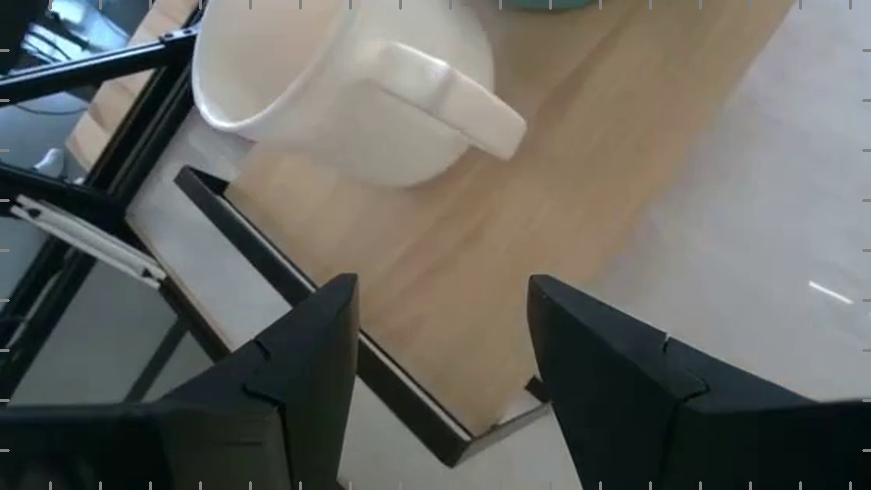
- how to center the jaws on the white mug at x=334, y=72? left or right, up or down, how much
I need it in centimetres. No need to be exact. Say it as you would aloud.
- three centimetres left, then four centimetres up
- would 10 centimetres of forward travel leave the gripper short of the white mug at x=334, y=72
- no
